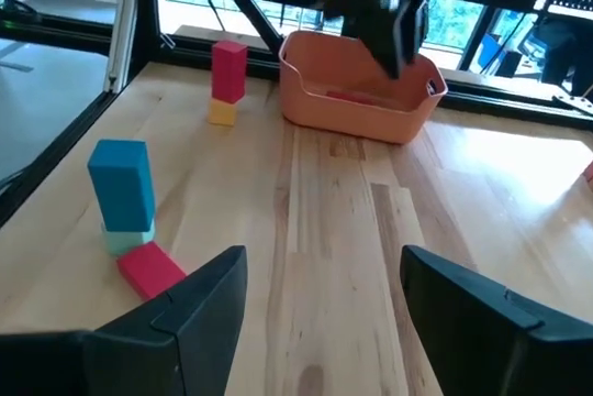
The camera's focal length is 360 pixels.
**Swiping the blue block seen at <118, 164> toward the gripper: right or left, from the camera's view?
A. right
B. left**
A. right

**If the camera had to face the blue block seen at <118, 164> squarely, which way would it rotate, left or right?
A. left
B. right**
A. left

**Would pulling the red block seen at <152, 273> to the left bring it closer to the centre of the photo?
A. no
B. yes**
A. no

